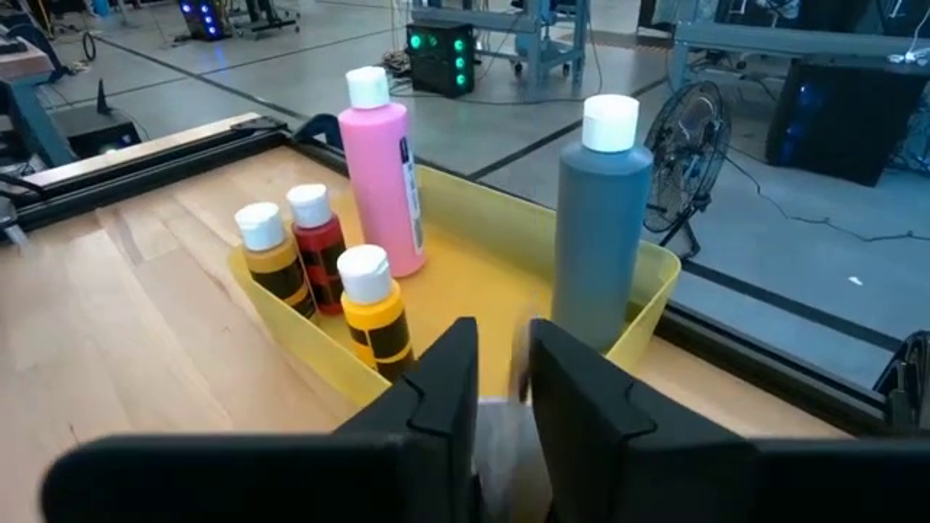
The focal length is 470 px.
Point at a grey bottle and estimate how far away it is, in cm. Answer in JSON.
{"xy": [602, 233], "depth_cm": 26.0}
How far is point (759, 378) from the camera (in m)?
0.29
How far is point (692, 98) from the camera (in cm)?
168.3
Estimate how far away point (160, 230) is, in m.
0.49
